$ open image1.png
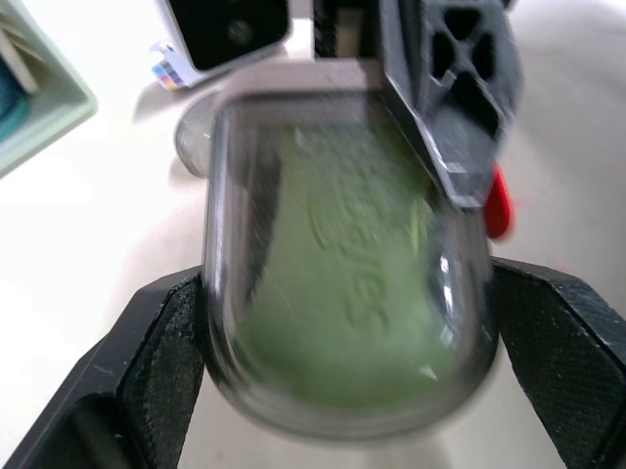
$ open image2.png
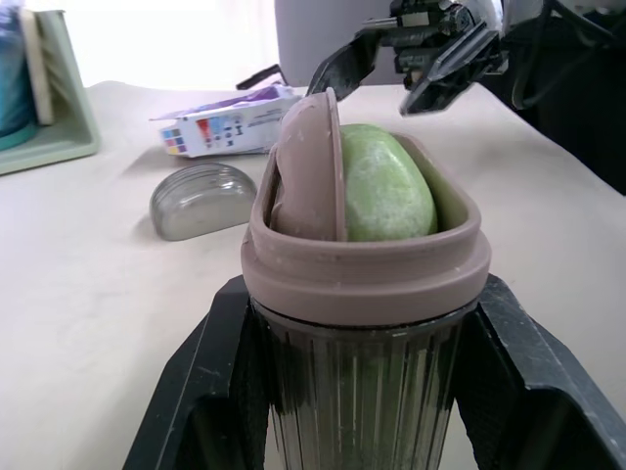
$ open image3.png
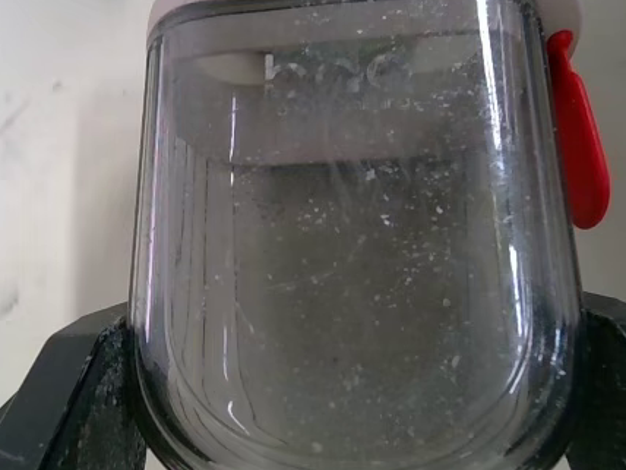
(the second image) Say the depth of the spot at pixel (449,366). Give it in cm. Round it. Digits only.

7

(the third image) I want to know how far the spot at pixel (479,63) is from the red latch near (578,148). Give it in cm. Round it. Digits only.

2

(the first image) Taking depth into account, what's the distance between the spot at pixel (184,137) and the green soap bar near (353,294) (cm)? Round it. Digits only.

23

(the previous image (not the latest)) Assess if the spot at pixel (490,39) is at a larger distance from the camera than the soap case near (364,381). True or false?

True

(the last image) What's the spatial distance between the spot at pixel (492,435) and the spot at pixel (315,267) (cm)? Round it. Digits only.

3

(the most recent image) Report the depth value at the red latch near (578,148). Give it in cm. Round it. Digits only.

9

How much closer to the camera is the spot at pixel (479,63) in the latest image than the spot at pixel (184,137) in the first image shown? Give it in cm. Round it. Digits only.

18

